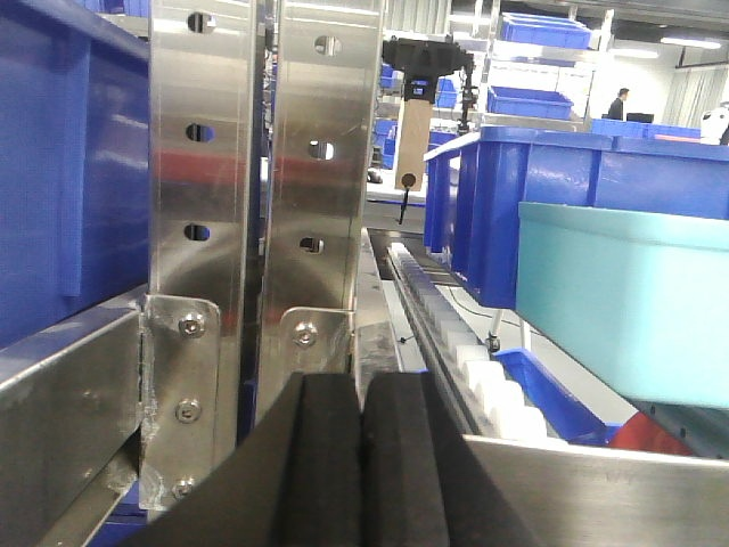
From where the picture was taken, the point at (287,432) is about 3.7 inches away.
Depth comparison of the point at (573,348) and the point at (197,303): the farther is the point at (573,348).
Straight-line distance, the point at (197,303) to the point at (636,264): 9.5 inches.
The estimated depth of the point at (310,524) from the camera is 2.9 inches.
The range from the camera to the point at (54,47) is 10.8 inches.
The depth of the point at (636,264) is 12.5 inches.
